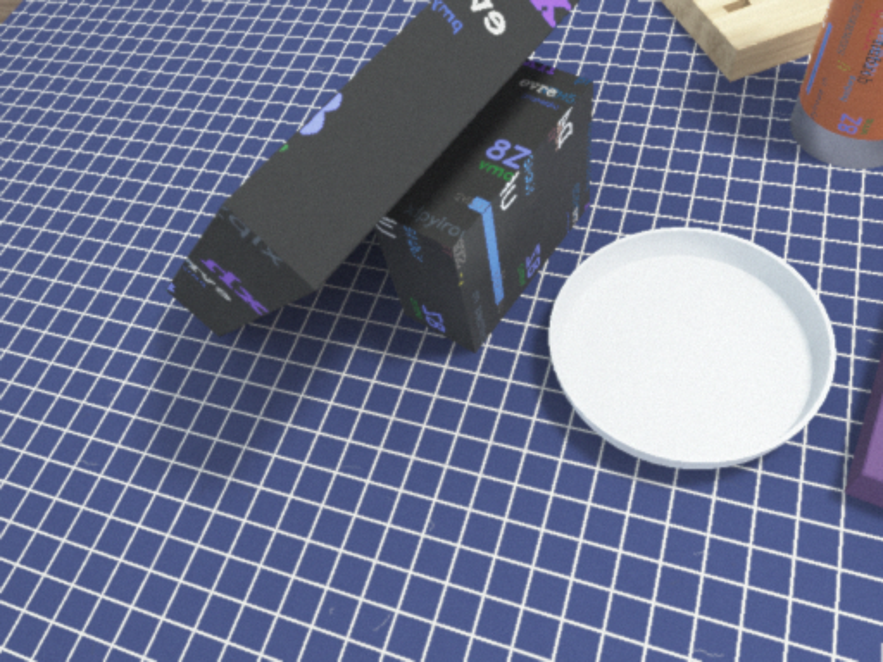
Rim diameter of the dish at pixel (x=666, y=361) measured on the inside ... 87 mm
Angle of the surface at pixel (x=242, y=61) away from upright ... 90°
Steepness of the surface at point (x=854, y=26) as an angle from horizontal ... 90°
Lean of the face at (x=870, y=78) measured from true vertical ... 0°
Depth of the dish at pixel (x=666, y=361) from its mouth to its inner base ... 12 mm
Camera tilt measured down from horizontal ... 57°
